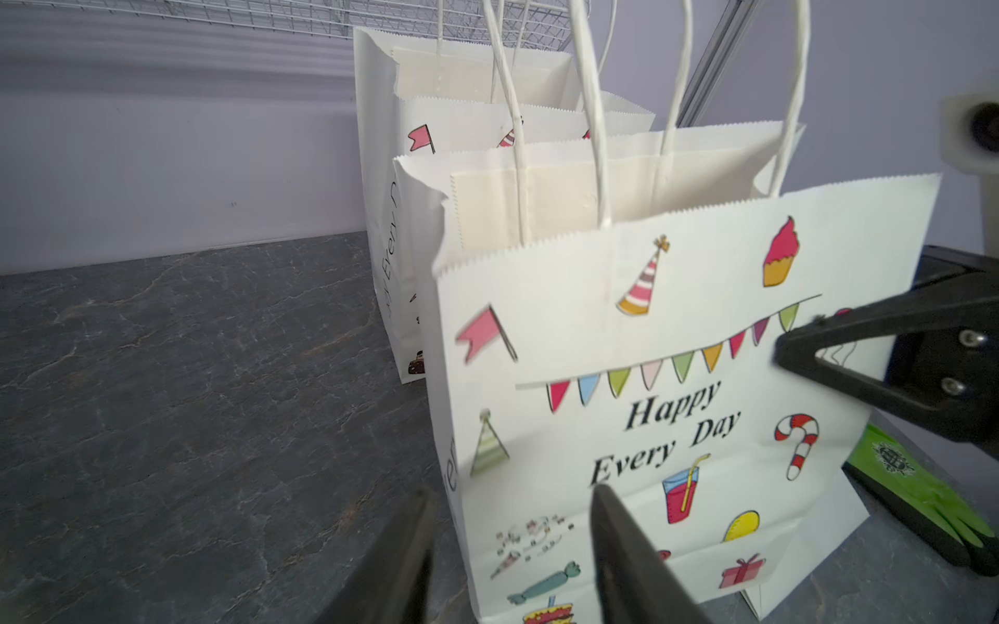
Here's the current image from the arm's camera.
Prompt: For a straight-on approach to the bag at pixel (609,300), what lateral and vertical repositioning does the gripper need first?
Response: right by 38 millimeters / up by 33 millimeters

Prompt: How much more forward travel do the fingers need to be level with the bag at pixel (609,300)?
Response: 51 millimeters

